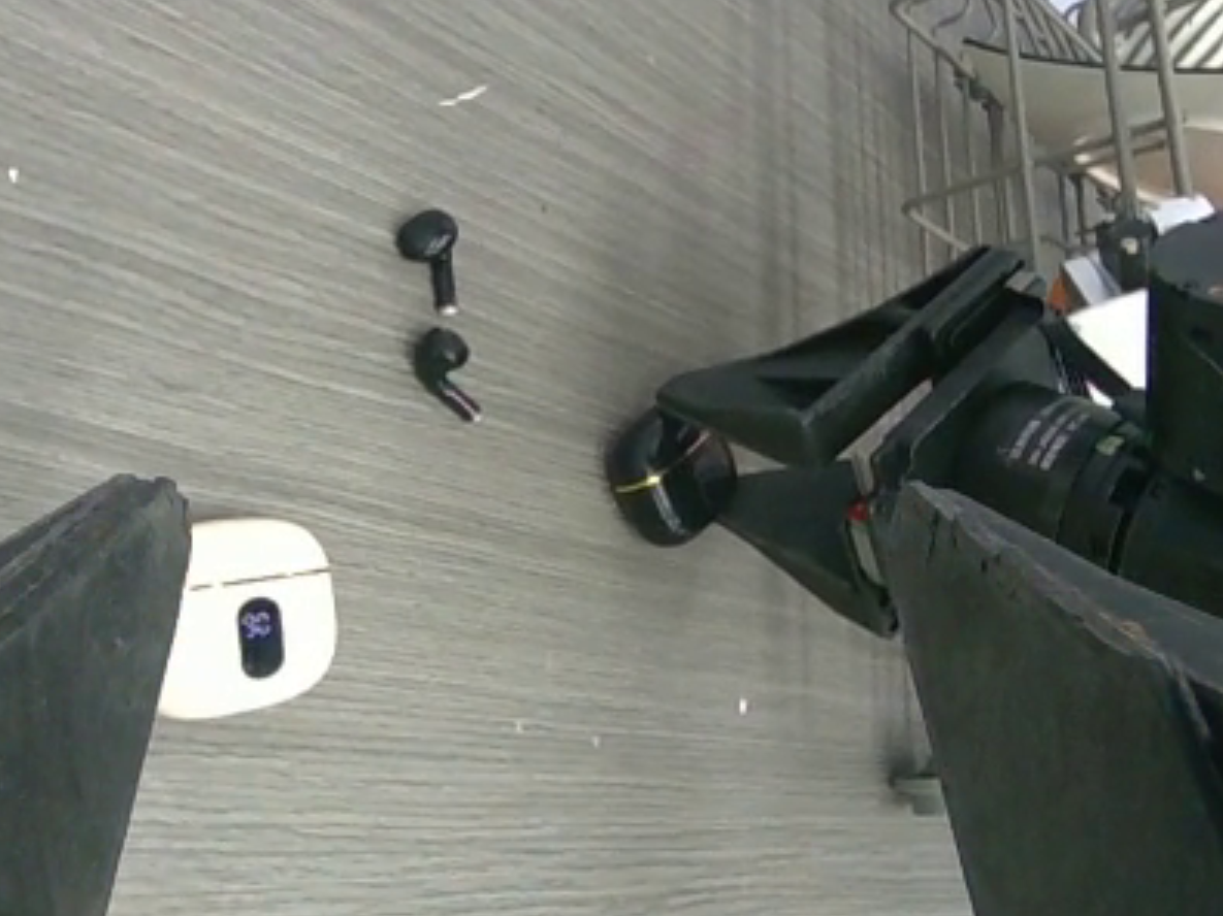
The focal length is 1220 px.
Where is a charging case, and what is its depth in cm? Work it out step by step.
Location: (258, 611)
Opposite edges: (240, 713), (277, 522)
Span in the image = sqrt((277 - 240)**2 + (713 - 522)**2) = 195 px
True span ~ 4.5 cm
Distance = focal length * true span / span in the image = 1220 * 4.5 / 195 = 28.2 cm
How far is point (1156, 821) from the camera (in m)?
0.08
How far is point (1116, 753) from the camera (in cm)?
9.0
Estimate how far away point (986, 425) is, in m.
0.35
